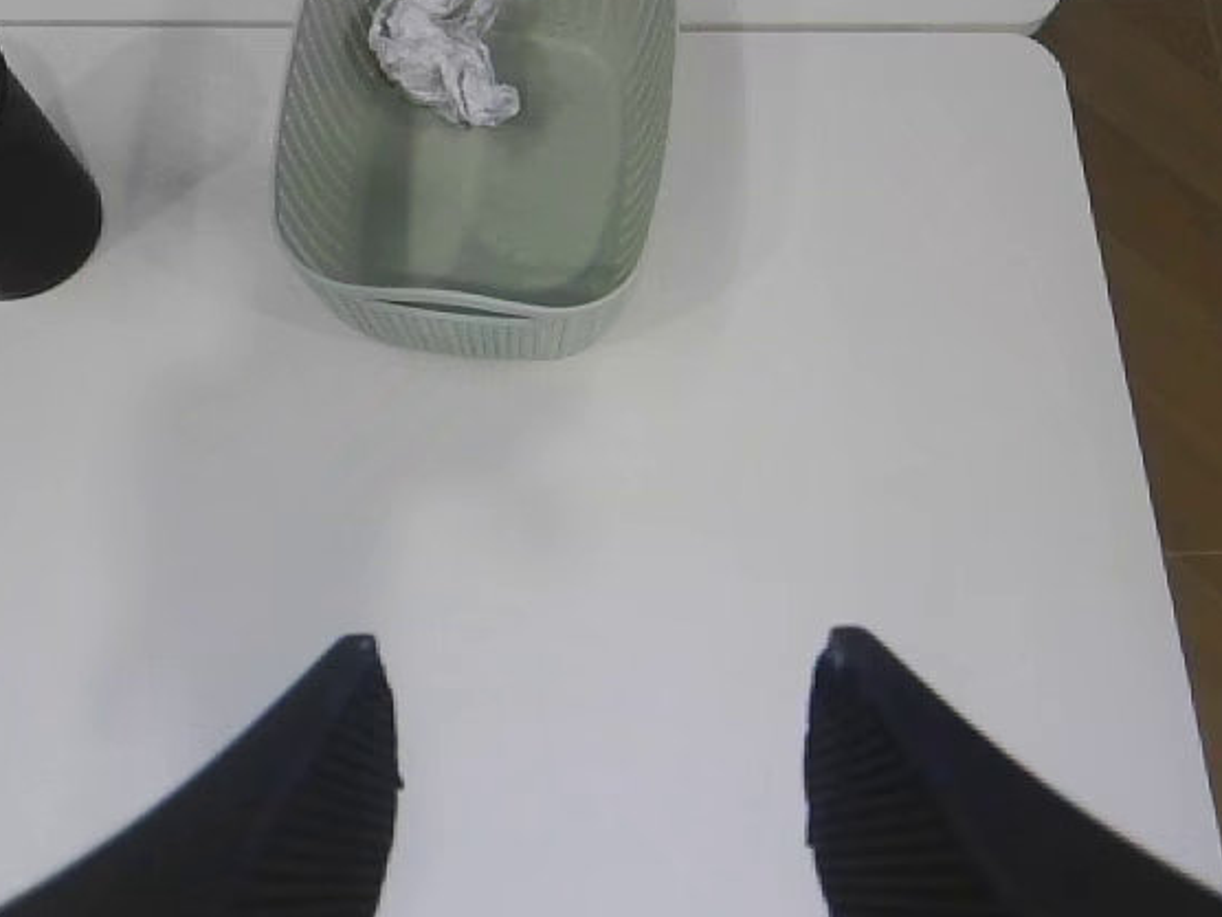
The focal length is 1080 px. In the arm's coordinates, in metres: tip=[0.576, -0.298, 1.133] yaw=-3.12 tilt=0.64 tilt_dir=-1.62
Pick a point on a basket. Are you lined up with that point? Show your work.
Basket: at (458, 240)
Going straight down, the gripper lands at: (541, 665)
Offset right in the image ≈ -0.039 m
Offset up in the image ≈ 0.201 m
Image right, in the arm's axes = (cos(yaw), sin(yaw)) = (cos(-3.12), sin(-3.12)) = (-1.000, -0.022)
Image up, in the arm's axes = (-sin(yaw), cos(yaw)) = (0.022, -1.000)
Move = offset right × image right + offset up × image up = -0.039 × (-1.000, -0.022) + 0.201 × (0.022, -1.000) = (0.043, -0.200) m
New position = tip + move = (0.576, -0.298) + (0.043, -0.200) = (0.619, -0.498) m
Length of the move = √(0.043² + (-0.200)²) = 0.205 m
Lined up (within 0.02 m)? 0.205 ≥ 0.02, so no
